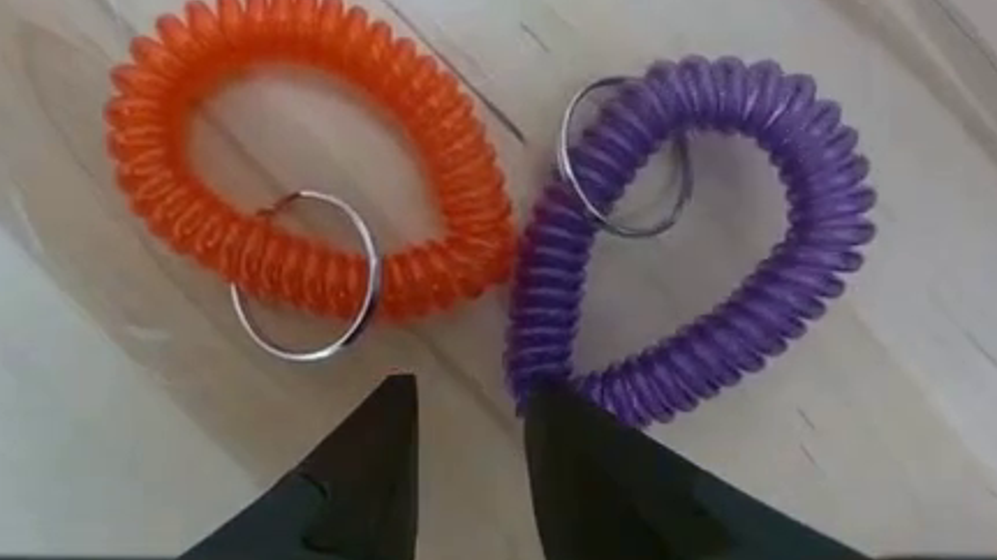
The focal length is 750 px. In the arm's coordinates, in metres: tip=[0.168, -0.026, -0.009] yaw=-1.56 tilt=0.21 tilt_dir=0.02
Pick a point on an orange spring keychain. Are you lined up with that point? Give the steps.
Orange spring keychain: at (294, 153)
Going straight down, the gripper lands at: (470, 389)
Error right in the image ≈ -0.027 m
Error up in the image ≈ 0.035 m
Image right, in the arm's axes = (cos(yaw), sin(yaw)) = (cos(-1.56), sin(-1.56)) = (0.011, -1.000)
Image up, in the arm's axes = (-sin(yaw), cos(yaw)) = (1.000, 0.011)
Move = error right × image right + error up × image up = -0.027 × (0.011, -1.000) + 0.035 × (1.000, 0.011) = (0.035, 0.027) m
New position = tip + move = (0.168, -0.026) + (0.035, 0.027) = (0.203, 0.001) m
Length of the move = √(0.035² + 0.027²) = 0.044 m
Lined up (within 0.02 m)? 0.044 ≥ 0.02, so no
